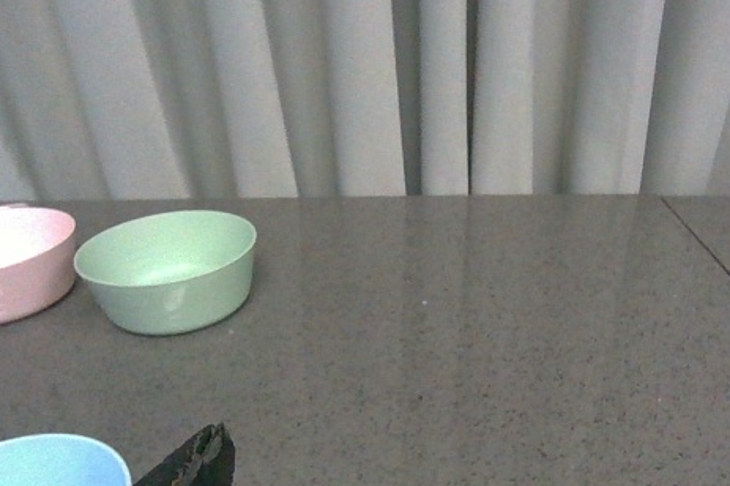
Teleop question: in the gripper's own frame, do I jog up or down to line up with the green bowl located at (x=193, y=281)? down
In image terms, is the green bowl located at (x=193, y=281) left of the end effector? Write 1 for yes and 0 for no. 1
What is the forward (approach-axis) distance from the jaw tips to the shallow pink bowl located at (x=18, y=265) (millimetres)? 289 mm
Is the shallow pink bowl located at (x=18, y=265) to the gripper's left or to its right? left
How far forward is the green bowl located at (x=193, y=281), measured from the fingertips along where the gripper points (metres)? 0.265 m
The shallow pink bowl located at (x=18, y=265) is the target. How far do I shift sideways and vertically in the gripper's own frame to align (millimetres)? 272 mm to the left / 119 mm down
